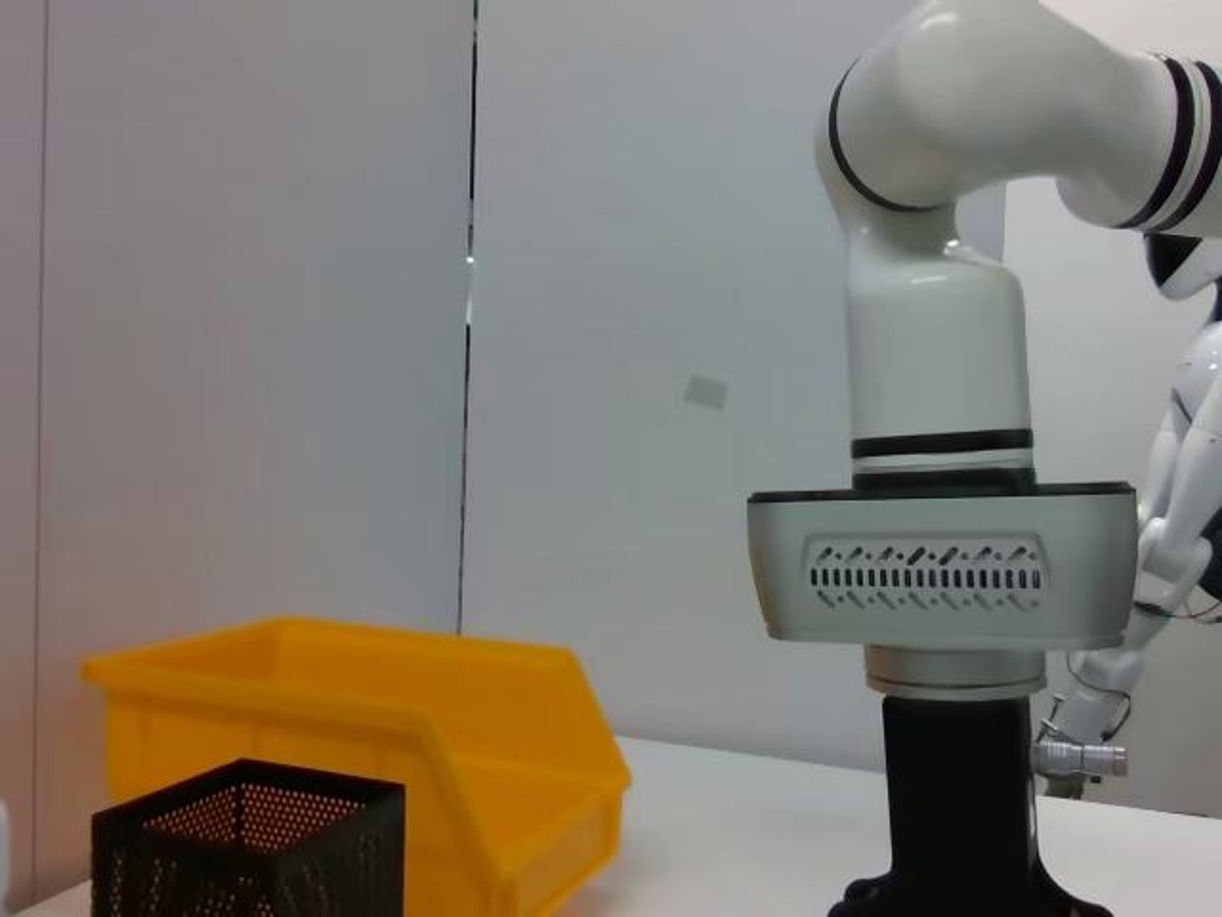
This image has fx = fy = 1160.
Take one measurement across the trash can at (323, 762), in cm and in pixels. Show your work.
Physical span ≈ 23.9 cm
Edges: (105, 738), (623, 797)
Apparent span = √((623 − 105)² + (797 − 738)²) = 521 px
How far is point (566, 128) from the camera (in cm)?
89.8
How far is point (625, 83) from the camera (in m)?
0.88
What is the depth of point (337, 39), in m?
0.77
